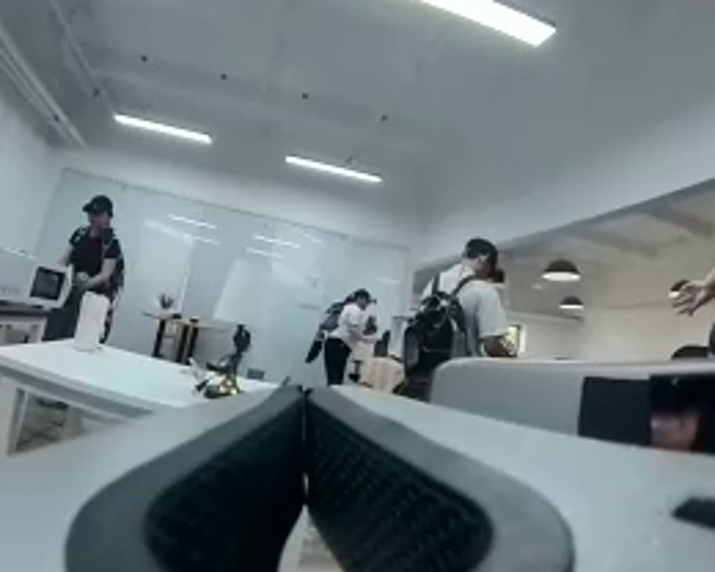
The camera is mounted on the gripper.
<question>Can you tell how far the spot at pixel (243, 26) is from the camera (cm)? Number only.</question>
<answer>358.3</answer>
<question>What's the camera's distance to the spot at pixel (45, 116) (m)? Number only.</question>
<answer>3.998</answer>
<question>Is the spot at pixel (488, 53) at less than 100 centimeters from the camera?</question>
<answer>No</answer>
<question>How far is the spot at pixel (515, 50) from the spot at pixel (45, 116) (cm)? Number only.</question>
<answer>552.9</answer>
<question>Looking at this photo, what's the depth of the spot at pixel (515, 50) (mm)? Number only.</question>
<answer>3521</answer>
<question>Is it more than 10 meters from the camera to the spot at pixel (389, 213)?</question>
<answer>No</answer>
